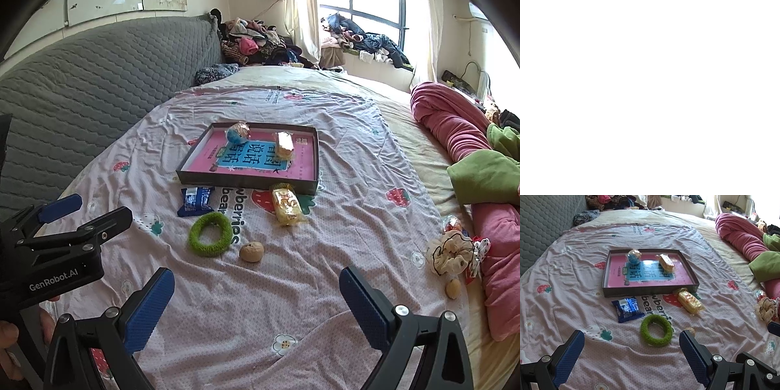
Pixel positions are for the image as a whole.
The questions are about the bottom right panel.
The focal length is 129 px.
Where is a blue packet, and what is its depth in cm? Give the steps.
Location: (628, 309)
Opposite edges: (617, 312), (638, 305)
Size in pixels = sqrt((638 - 617)^2 + (312 - 305)^2) = 22 px
True size ≈ 5.8 cm
Depth = focal length * true size / size in pixels = 129 * 5.8 / 22 = 34.0 cm
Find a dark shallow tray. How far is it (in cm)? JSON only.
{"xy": [649, 291], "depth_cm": 38.0}
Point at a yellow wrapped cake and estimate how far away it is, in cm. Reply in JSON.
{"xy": [689, 301], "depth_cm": 33.0}
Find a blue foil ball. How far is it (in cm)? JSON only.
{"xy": [633, 256], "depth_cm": 45.2}
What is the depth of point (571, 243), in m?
0.635
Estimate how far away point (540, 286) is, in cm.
39.8
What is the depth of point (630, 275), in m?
0.447
